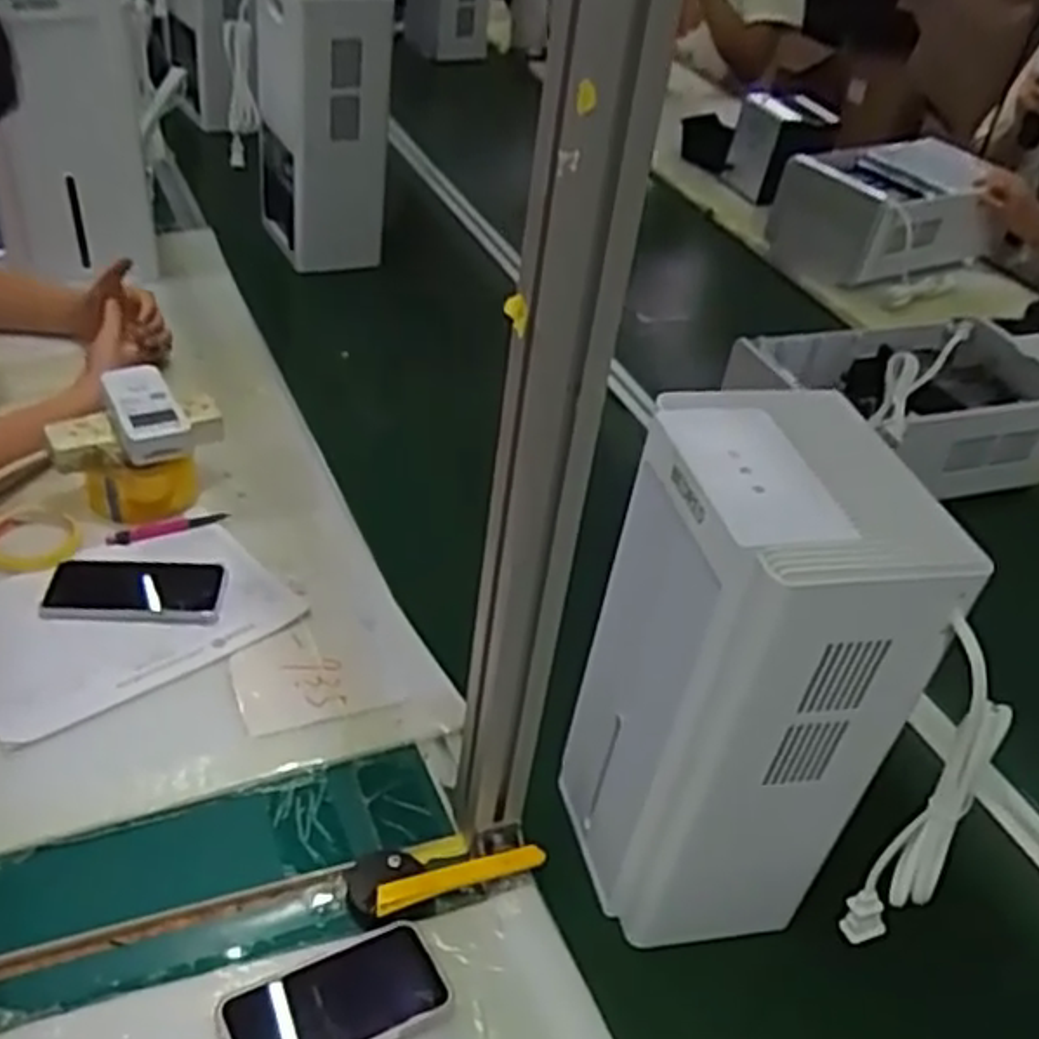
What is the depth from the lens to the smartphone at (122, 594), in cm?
100.1
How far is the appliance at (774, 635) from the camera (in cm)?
71.8
